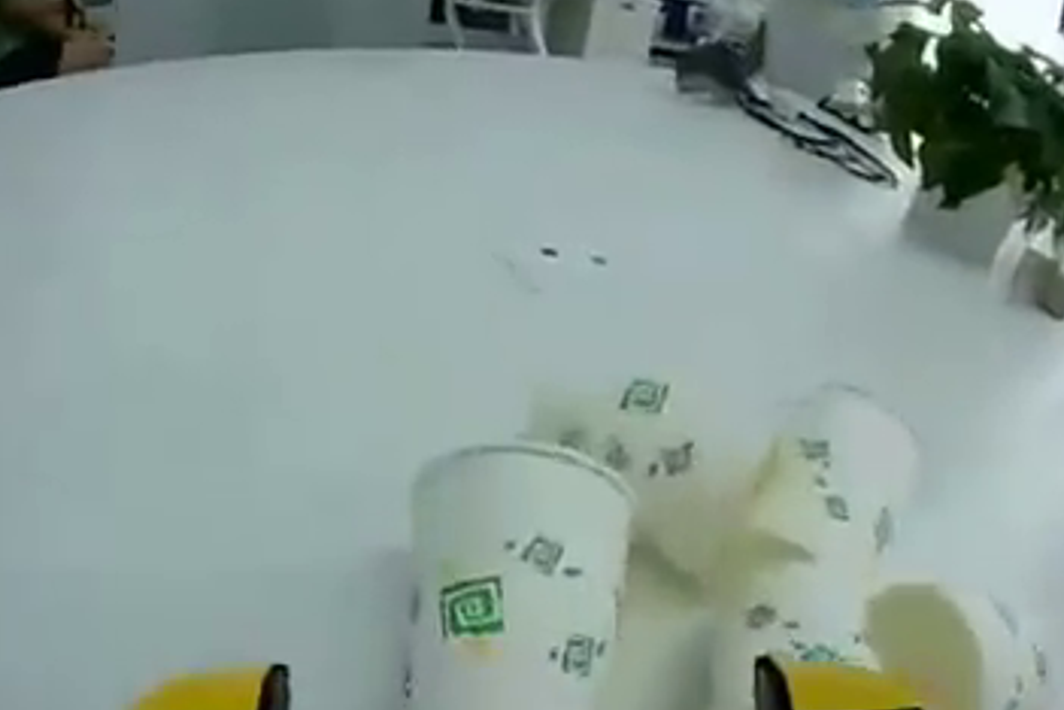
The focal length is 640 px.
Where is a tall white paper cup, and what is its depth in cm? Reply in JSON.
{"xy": [519, 523], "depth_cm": 16.4}
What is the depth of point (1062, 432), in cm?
37.8
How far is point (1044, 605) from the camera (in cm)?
24.3
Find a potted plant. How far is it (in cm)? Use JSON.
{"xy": [998, 128], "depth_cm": 52.2}
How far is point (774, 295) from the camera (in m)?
0.43
